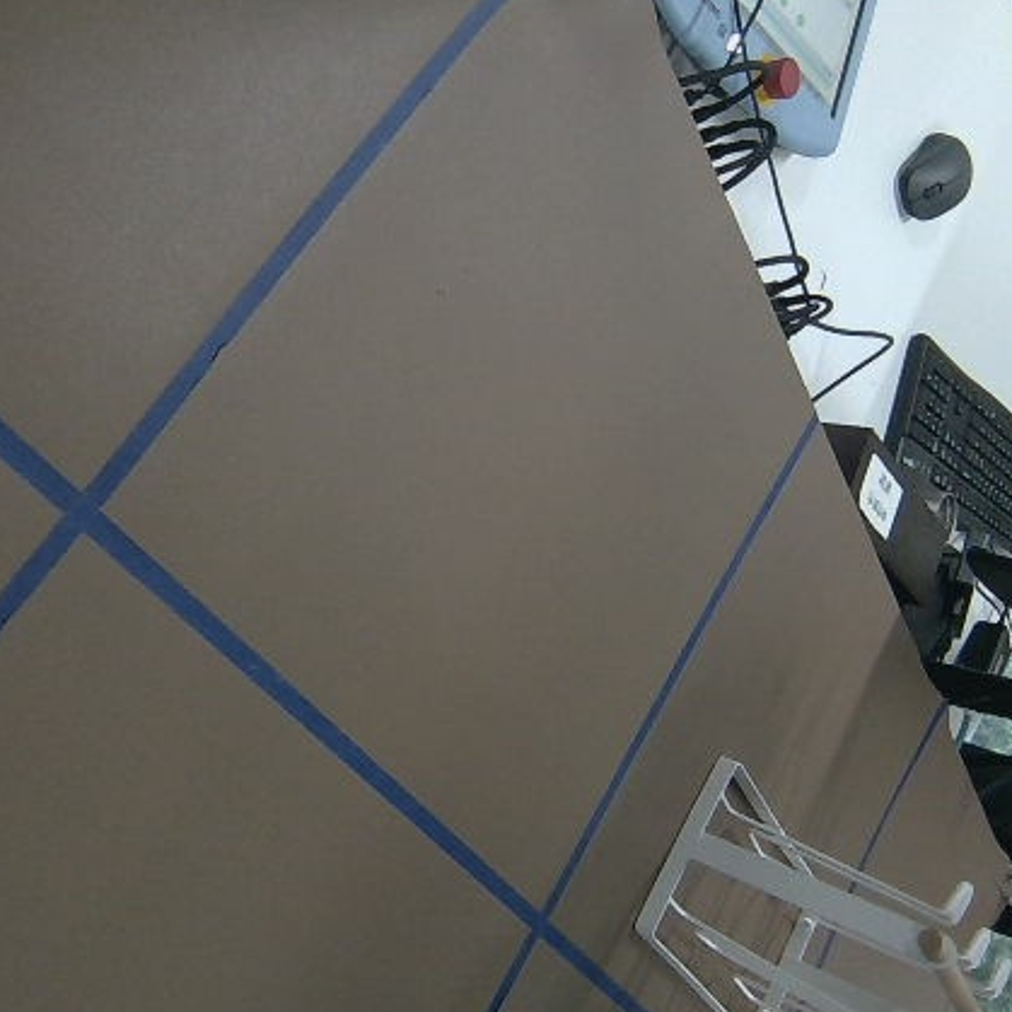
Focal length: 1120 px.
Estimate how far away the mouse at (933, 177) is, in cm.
112.0
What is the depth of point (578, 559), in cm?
62.6
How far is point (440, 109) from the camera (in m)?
0.506
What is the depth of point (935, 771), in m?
1.062
